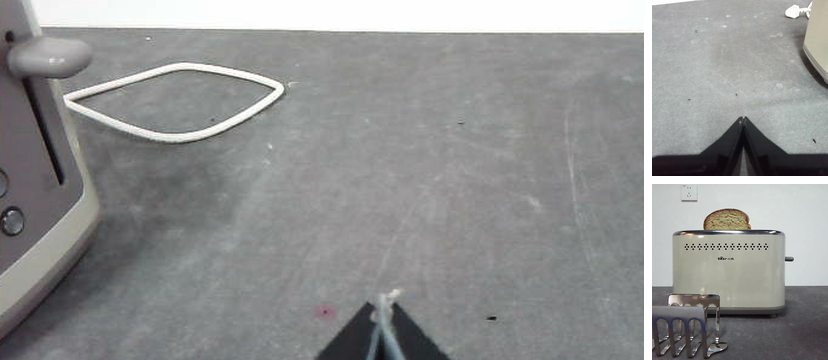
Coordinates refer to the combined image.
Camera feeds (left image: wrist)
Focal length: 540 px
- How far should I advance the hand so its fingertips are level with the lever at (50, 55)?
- 13cm ahead.
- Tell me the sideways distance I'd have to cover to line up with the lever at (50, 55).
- I'd say 15cm to the left.
